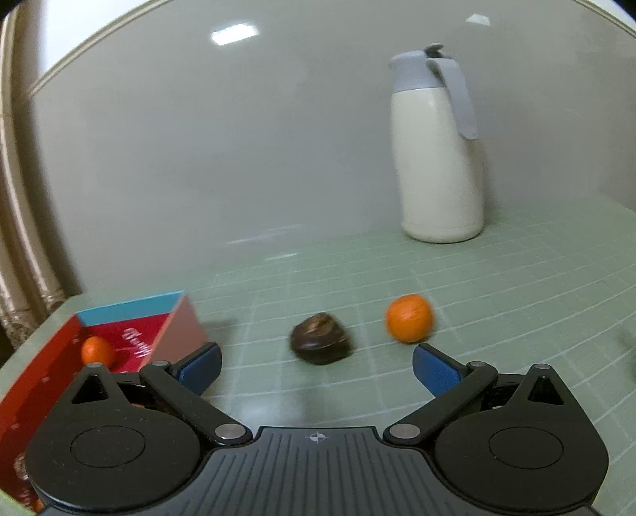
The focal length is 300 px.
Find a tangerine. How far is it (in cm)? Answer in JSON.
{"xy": [95, 348], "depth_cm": 23.4}
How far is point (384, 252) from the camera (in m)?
0.39
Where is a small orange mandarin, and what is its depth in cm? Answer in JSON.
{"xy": [409, 319], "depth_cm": 20.9}
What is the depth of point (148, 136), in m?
0.43
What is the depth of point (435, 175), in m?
0.33
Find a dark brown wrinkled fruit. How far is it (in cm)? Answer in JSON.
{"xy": [318, 341], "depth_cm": 21.8}
